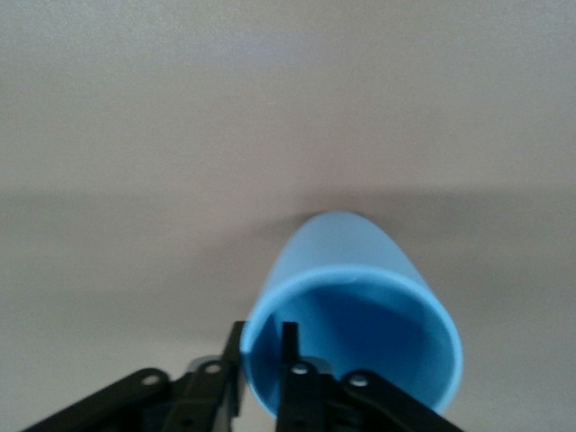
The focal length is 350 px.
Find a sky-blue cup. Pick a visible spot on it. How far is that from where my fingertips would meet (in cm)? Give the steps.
Where the fingertips would meet: at (267, 344), depth ≈ 16.4 cm
Sky-blue cup: at (369, 319), depth ≈ 20.6 cm
Ahead = object depth - fingertip depth = 20.6 - 16.4 = 4.2 cm
Right of the fingertips ≈ 5.8 cm
Down from the fingertips ≈ 0.0 cm
Straight-line distance = √(ahead² + right² + down²) = √(4.2² + 5.8² + 0.0²) = 7.2 cm
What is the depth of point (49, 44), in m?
0.191
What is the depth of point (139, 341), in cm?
24.9
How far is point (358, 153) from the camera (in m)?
0.205
